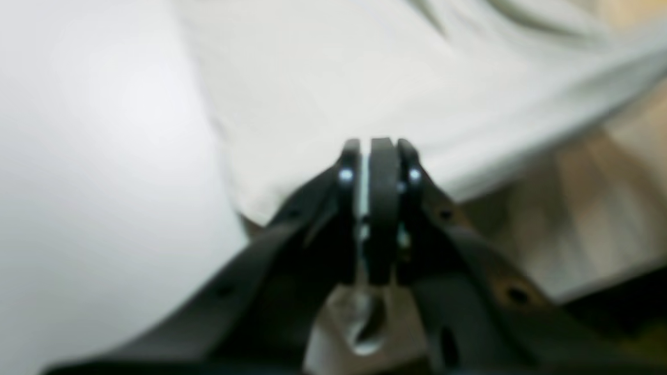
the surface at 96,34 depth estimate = 26.6 centimetres
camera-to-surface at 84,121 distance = 25.1 centimetres
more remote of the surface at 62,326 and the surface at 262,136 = The surface at 262,136
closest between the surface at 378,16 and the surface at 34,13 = The surface at 34,13
